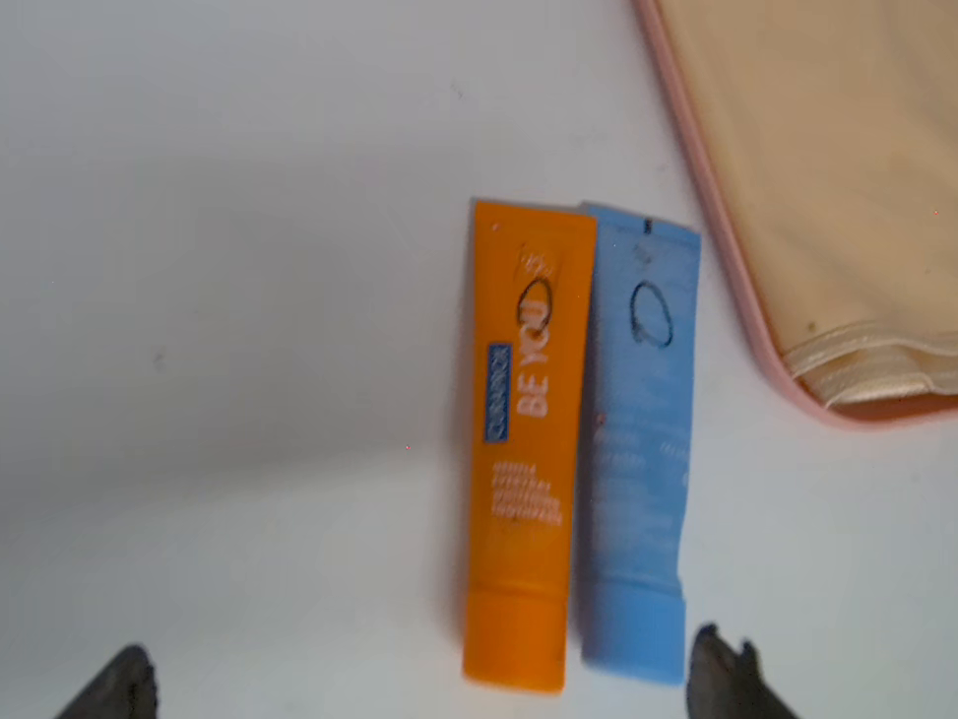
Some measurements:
Between the blue tube at (637,430) and the orange tube at (527,430), which object is the closer one to the gripper's fingertips? Answer in JSON.
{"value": "orange tube"}
In the photo, does the pink tray at (908,411) lie right or left of the blue tube at (637,430)? Answer in JSON.
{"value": "right"}
